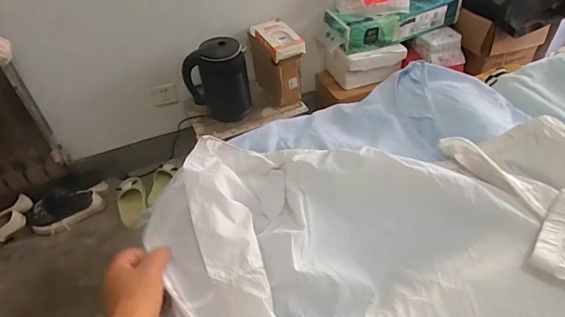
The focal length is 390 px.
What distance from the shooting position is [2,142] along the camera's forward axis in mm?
1176

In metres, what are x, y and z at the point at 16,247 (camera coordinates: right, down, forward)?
(-0.889, 0.299, 1.318)

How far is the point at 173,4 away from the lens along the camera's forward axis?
1.31 m

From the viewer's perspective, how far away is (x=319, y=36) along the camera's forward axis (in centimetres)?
156.1

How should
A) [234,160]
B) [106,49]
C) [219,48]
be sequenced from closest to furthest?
[234,160] < [219,48] < [106,49]

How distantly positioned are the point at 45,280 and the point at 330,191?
4.200 feet

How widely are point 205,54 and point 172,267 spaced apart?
36.44 inches

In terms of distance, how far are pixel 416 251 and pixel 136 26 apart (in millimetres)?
1260

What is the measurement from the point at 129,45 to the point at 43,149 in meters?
0.45

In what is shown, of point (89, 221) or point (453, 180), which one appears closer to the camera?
point (453, 180)

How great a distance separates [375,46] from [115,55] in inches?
36.93

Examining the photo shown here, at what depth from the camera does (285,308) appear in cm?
37.8

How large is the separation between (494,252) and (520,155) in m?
0.15

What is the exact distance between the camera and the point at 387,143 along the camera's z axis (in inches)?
21.28

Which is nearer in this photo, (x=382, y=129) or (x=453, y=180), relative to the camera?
(x=453, y=180)

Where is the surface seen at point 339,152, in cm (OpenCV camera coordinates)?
(6.7, -0.7, 46.3)

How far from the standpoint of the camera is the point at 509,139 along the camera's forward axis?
0.47 m

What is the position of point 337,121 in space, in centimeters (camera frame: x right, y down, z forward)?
(8.1, -5.6, 58.8)

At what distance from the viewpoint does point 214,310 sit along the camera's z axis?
37.5 centimetres

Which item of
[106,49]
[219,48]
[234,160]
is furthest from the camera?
[106,49]

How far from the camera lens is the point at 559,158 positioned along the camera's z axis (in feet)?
1.40

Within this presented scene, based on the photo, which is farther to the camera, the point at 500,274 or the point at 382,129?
the point at 382,129

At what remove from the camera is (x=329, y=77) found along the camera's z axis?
1.61 m
